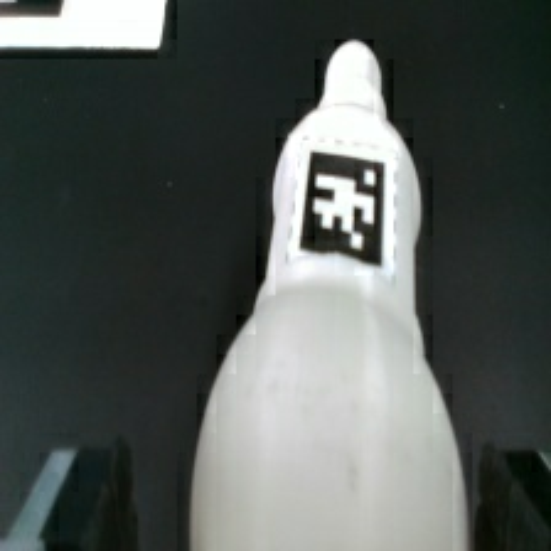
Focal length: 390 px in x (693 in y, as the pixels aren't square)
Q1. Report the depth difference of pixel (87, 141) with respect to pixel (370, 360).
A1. About 8.8 cm.

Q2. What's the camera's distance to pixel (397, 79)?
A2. About 16.7 cm.

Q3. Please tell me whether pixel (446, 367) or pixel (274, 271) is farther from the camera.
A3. Pixel (446, 367).

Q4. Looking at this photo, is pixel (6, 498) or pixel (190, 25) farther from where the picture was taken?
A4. Pixel (190, 25).

